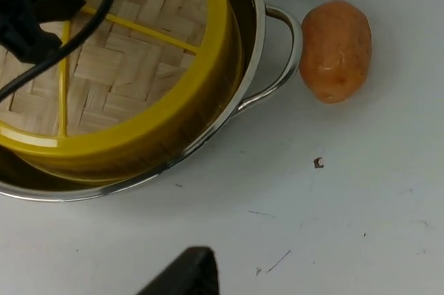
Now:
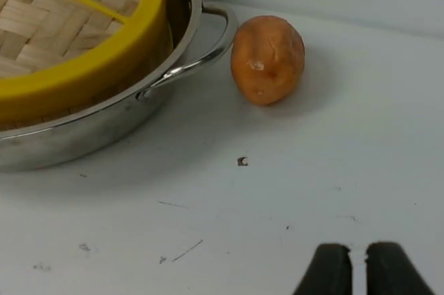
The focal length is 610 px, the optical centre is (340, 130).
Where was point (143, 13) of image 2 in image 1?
[212, 37]
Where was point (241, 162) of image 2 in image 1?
[317, 163]
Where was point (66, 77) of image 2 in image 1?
[152, 125]
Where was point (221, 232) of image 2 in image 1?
[306, 241]
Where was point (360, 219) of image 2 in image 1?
[431, 223]
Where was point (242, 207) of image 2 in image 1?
[323, 214]
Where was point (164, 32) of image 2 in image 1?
[234, 45]
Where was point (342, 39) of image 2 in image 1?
[409, 4]
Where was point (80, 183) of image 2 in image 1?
[176, 193]
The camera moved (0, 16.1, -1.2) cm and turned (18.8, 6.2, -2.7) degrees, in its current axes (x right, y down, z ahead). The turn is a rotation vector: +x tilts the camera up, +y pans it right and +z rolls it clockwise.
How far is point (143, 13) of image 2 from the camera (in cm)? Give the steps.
In image 1: (212, 37)
Lens distortion: small
Without the rotation = (212, 37) rotated by (-18.8, -6.2, 2.7) degrees = (140, 232)
Disparity in y = 232 - 13 = 219 px
Pixels from centre = 232 - 130 = 102 px
Depth = (focal length * move down - pixels from centre * move ahead) / disparity = (610 * 16.1 - 102 * (-1.2)) / 219 = (9821 - (-122.4)) / 219 = 9943.4 / 219 = 45.4 cm
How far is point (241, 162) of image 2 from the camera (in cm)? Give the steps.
In image 1: (317, 163)
Lens distortion: small
Without the rotation = (317, 163) rotated by (-18.8, -6.2, 2.7) degrees = (239, 374)
Disparity in y = 374 - 162 = 212 px
Pixels from centre = 374 - 130 = 244 px
Depth = (focal length * move down - pixels from centre * move ahead) / disparity = (610 * 16.1 - 244 * (-1.2)) / 212 = (9821 - (-292.8)) / 212 = 10113.8 / 212 = 47.7 cm
